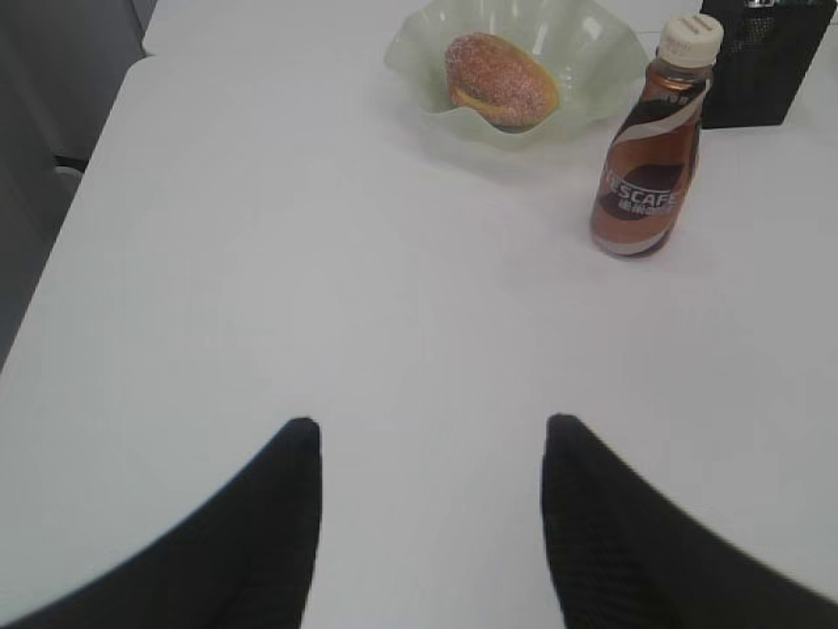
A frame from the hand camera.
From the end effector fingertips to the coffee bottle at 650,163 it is 336 mm.
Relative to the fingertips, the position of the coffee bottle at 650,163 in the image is higher.
